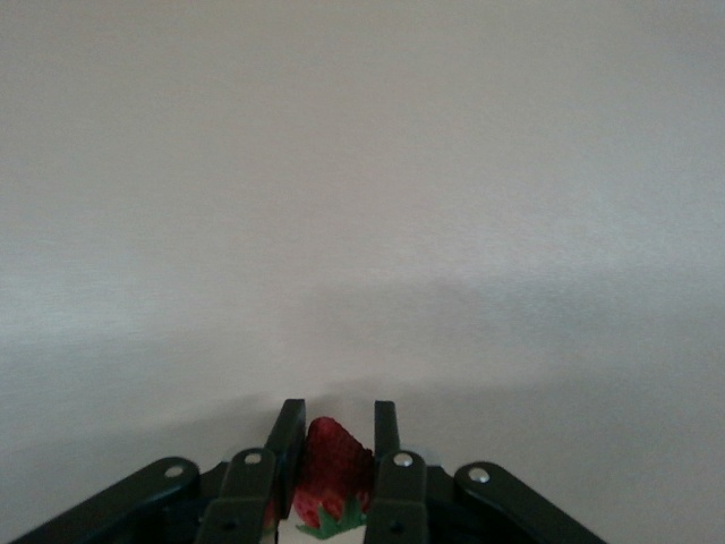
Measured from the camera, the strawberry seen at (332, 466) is 14.1 centimetres away.
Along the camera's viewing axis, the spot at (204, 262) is 19.6 centimetres out.
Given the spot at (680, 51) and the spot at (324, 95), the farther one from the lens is the spot at (680, 51).
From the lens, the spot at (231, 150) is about 20.1 centimetres away.
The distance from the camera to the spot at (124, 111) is 19.6 centimetres.
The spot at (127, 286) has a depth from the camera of 19.0 centimetres.
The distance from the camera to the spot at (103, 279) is 18.9 centimetres.
